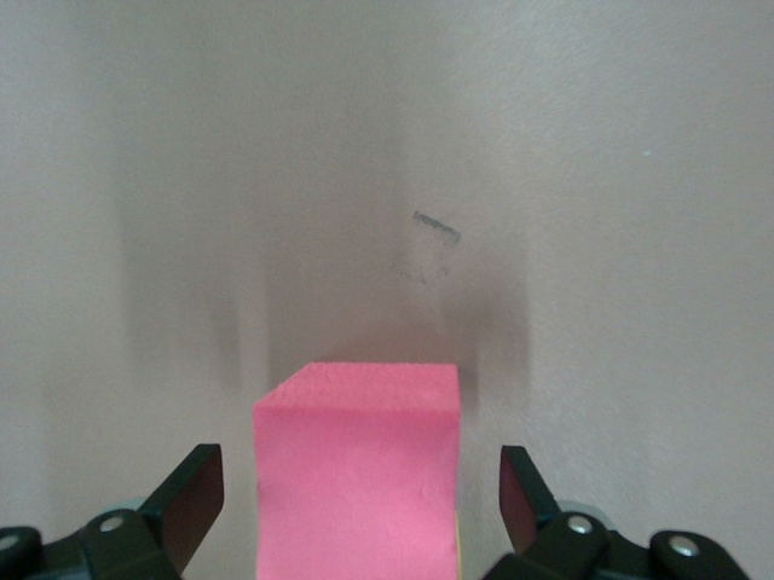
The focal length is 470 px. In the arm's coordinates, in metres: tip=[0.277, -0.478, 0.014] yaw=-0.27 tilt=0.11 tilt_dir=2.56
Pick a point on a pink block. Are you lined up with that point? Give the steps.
Pink block: pixel (358, 440)
Where the gripper would land: (361, 472)
Error right in the image: about 0.006 m
Error up in the image: about 0.024 m
Image right, in the arm's axes = (cos(yaw), sin(yaw)) = (cos(-0.27), sin(-0.27)) = (0.964, -0.267)
Image up, in the arm's axes = (-sin(yaw), cos(yaw)) = (0.267, 0.964)
Move = error right * image right + error up * image up = 0.006 * (0.964, -0.267) + 0.024 * (0.267, 0.964) = (0.012, 0.022) m
Goal = tip + move = (0.277, -0.478) + (0.012, 0.022) = (0.289, -0.456) m
Length of the move = sqrt(0.012^2 + 0.022^2) = 0.025 m
Lined up (within 0.02 m)? 0.025 >= 0.02, so no
